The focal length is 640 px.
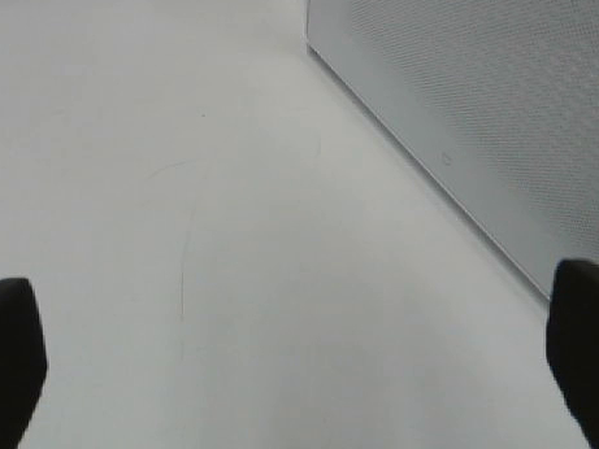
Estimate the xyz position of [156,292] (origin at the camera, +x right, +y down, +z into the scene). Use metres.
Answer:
(-0.088, 0.042, 0.400)

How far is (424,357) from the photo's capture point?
1.253ft

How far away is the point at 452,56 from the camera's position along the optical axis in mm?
381

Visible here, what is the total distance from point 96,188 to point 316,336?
18.6cm

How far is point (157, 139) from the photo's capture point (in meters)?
0.474

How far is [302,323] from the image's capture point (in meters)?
0.391

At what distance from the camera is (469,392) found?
371mm

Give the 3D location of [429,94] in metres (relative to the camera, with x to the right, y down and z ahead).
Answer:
(0.086, -0.086, 0.417)

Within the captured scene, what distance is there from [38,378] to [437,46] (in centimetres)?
32.9

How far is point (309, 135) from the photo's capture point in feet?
1.582

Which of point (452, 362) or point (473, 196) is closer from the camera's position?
point (452, 362)

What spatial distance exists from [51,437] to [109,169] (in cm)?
18.6

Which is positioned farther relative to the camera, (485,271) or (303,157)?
(303,157)

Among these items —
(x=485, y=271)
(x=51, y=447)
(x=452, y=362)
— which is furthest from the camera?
(x=485, y=271)

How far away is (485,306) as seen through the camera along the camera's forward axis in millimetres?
402

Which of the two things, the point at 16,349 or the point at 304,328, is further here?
the point at 304,328

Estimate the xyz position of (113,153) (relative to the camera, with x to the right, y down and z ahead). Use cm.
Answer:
(-13.5, -5.2, 46.5)

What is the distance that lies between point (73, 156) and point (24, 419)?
0.373m

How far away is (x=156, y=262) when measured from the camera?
16.23 inches

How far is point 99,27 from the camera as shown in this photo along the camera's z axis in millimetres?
550

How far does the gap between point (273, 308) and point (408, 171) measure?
5.78 inches

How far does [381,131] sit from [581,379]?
1.269 feet

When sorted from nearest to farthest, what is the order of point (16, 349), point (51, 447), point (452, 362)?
point (16, 349)
point (51, 447)
point (452, 362)
